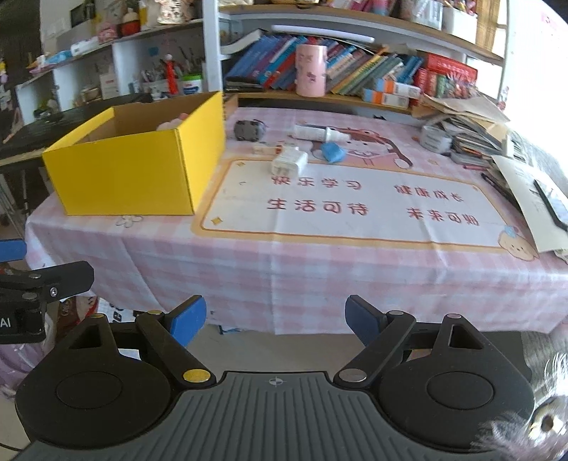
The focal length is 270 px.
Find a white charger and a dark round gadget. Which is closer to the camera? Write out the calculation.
White charger: at (289, 161), depth ≈ 38.3 cm
Dark round gadget: at (249, 130), depth ≈ 49.5 cm
Compare the depths: 38.3 < 49.5
Answer: white charger
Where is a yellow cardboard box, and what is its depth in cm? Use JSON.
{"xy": [142, 167], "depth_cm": 27.5}
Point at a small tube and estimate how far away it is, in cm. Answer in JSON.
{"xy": [265, 150], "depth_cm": 45.6}
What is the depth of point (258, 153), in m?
0.461
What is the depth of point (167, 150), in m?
0.262
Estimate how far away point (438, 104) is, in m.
0.539
